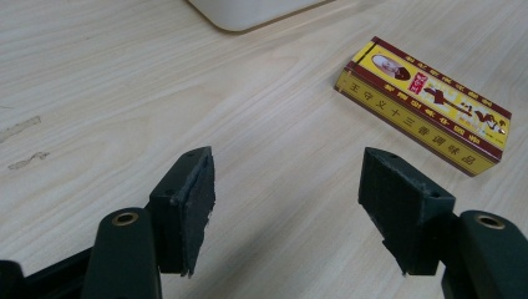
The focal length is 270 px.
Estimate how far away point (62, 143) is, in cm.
15.5
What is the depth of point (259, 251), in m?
0.14
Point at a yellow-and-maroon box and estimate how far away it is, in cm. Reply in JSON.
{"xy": [442, 115], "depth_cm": 18.4}
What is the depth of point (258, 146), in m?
0.18
